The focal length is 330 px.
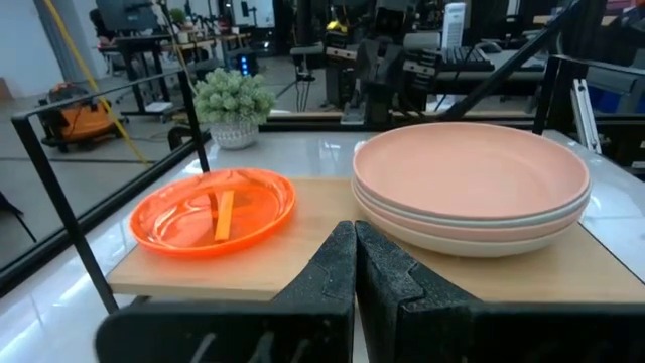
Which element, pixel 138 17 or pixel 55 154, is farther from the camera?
pixel 138 17

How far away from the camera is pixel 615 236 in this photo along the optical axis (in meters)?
0.344

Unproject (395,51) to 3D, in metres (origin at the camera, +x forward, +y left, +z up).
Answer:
(0.482, -0.104, 0.197)

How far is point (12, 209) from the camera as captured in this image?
7.374 ft

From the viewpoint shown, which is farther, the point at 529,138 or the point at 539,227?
the point at 529,138

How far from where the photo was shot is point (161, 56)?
13.007ft

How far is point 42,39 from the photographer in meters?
4.126

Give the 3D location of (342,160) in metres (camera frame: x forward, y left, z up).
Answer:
(0.565, -0.029, 0.041)

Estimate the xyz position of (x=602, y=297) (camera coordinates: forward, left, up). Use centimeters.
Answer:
(21.8, -18.7, -7.6)

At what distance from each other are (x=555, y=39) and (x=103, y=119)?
12.994 feet

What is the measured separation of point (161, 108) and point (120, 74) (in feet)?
3.283

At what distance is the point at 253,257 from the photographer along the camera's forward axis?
0.277 metres

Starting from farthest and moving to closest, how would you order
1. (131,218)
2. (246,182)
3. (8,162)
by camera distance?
1. (8,162)
2. (246,182)
3. (131,218)

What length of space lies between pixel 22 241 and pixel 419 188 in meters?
2.538

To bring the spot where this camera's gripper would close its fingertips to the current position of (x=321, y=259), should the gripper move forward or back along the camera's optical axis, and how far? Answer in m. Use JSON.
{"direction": "back", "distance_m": 0.032}

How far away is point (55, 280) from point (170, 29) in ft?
13.005

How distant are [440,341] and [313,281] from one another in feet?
0.096

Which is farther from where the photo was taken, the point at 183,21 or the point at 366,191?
the point at 183,21

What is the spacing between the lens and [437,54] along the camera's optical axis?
19.11 inches

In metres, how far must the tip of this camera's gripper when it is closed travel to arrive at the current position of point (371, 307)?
0.032

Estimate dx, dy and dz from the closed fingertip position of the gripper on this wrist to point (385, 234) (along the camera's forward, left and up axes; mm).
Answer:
(173, -42, -24)

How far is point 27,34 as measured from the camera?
401.4 cm

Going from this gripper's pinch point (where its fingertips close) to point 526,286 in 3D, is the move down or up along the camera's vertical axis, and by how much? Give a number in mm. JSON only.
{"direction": "down", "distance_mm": 54}

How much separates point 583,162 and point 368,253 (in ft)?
0.887

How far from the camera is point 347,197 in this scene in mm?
362

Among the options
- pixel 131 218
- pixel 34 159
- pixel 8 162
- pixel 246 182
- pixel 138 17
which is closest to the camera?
pixel 34 159

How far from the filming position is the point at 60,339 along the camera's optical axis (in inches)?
10.47
